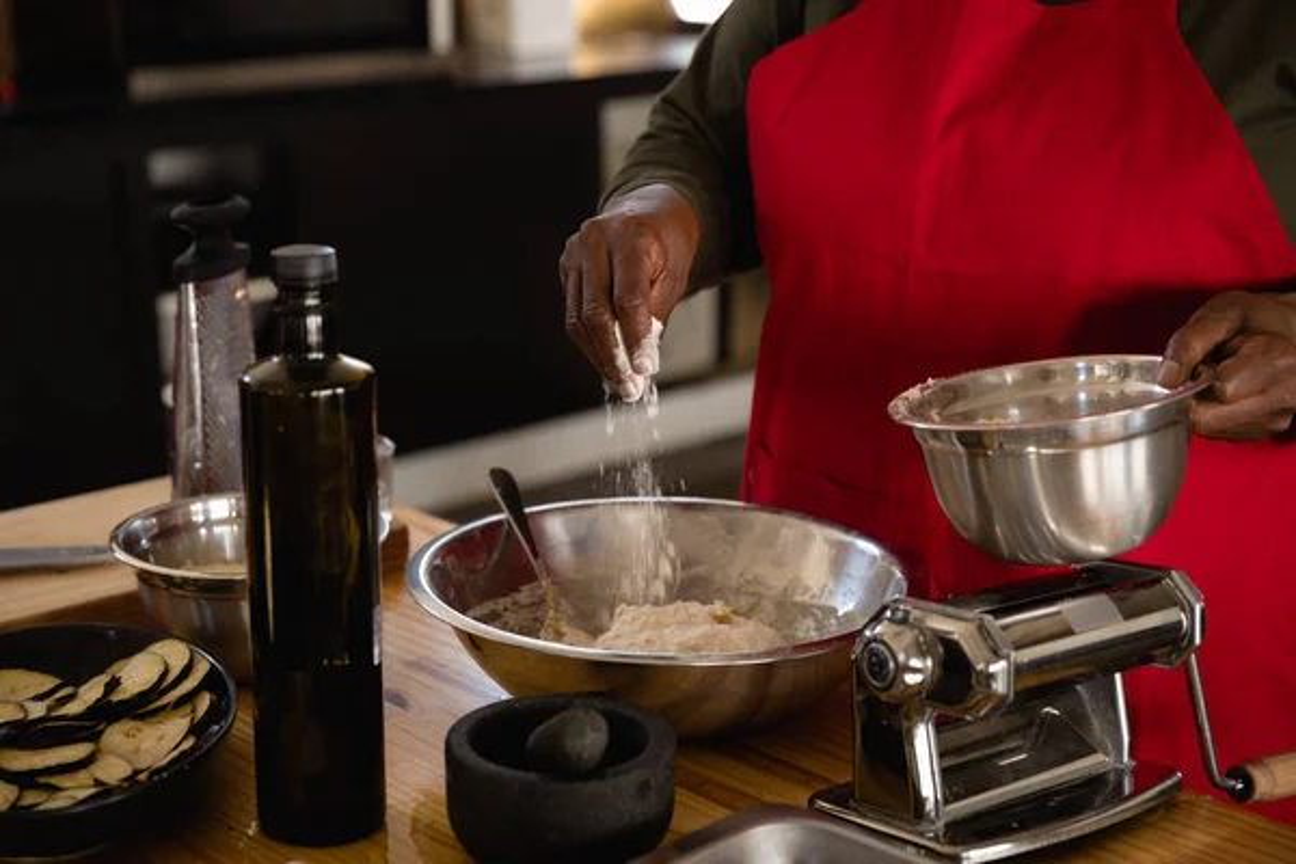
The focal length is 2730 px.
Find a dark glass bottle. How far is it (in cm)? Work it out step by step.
Pixel: (314, 567)
Opposite edges: (301, 247), (322, 843)
Size in pixels = √((322 − 301)² + (843 − 247)²) = 596 px
Real size ≈ 30.5 cm
Distance from the camera = focal length × real size ÷ size in pixels = 2730 × 30.5 ÷ 596 = 139.7 cm
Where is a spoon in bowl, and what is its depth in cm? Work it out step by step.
Pixel: (528, 541)
Opposite edges: (495, 469), (571, 627)
Size in pixels = √((571 − 495)² + (627 − 469)²) = 175 px
Real size ≈ 10.8 cm
Distance from the camera = focal length × real size ÷ size in pixels = 2730 × 10.8 ÷ 175 = 168.5 cm
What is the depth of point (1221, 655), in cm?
177.9
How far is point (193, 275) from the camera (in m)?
1.839
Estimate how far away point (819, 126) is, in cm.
190.8
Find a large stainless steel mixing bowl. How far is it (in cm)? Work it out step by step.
Pixel: (711, 569)
Opposite edges: (409, 586), (897, 595)
Size in pixels = √((897 − 409)² + (595 − 586)²) = 488 px
Real size ≈ 29.7 cm
Distance from the camera = focal length × real size ÷ size in pixels = 2730 × 29.7 ÷ 488 = 166.1 cm
